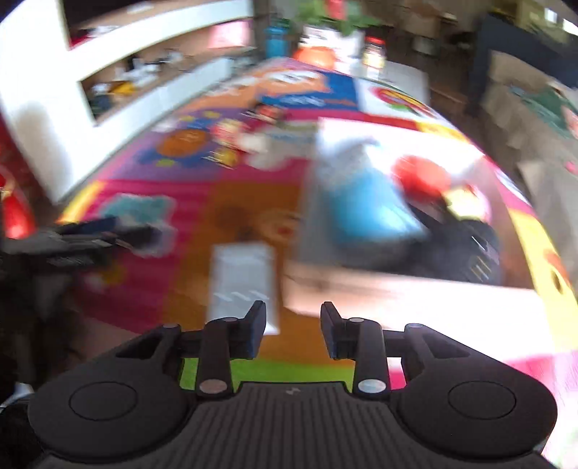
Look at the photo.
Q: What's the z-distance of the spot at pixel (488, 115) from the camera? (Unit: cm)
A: 122.9
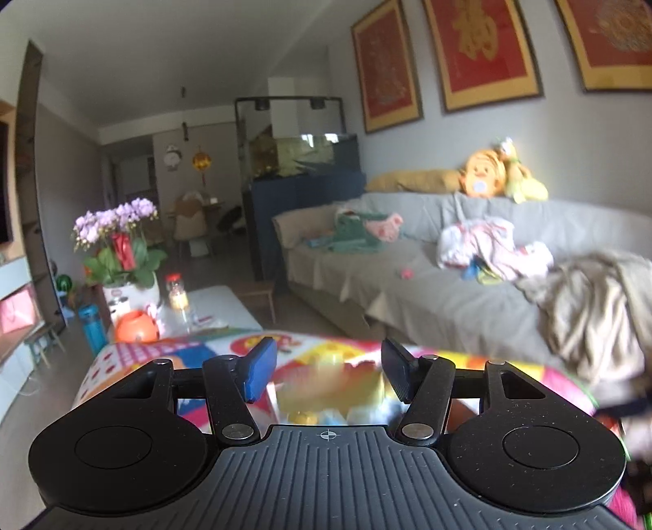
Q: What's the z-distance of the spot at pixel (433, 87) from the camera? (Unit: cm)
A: 160.9
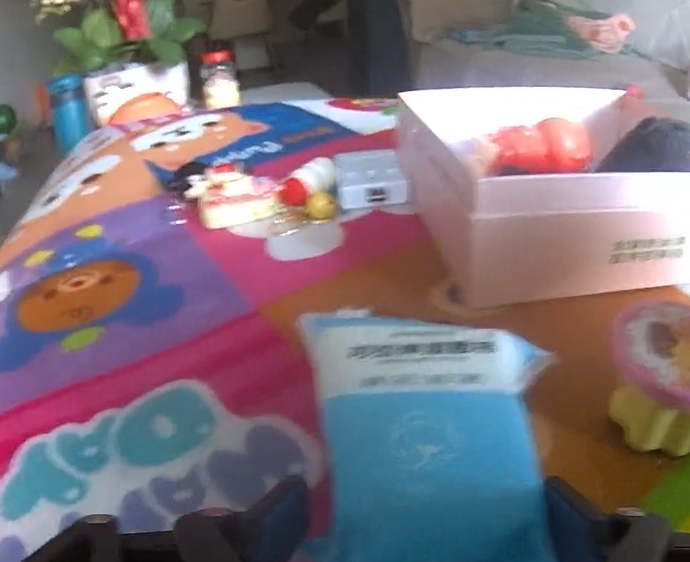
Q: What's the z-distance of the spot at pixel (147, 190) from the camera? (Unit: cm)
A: 43.7
